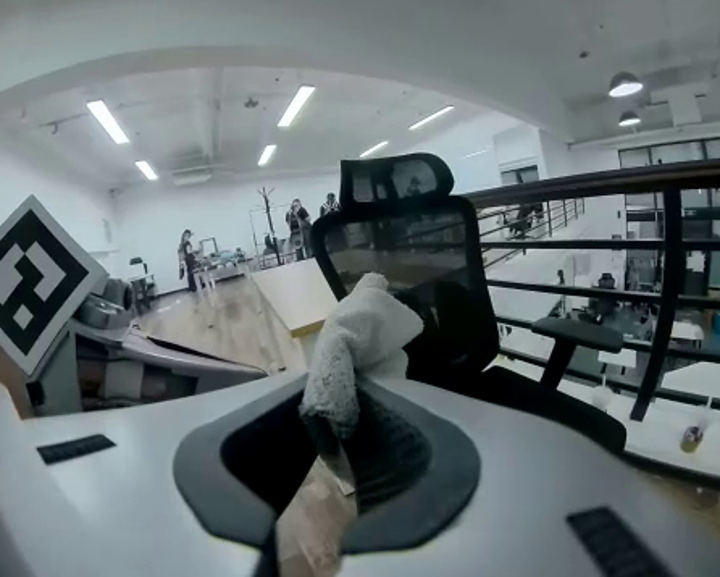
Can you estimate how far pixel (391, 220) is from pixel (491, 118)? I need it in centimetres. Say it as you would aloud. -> Five hundred twenty centimetres.
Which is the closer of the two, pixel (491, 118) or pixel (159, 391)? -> Pixel (159, 391).
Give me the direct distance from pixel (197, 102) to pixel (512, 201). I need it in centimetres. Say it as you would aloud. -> Three hundred eighty-six centimetres.
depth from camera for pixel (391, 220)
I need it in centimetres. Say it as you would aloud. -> Sixty-four centimetres.
